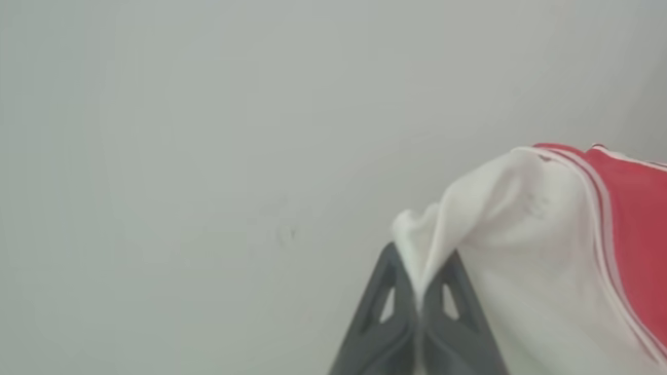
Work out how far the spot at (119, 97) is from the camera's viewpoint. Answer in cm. 36.1 cm.
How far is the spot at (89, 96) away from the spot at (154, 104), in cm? 3.7 cm.
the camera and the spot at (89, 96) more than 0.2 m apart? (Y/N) Y.
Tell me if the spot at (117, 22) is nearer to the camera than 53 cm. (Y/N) Y.
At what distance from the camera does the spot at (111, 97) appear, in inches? 14.2 in.
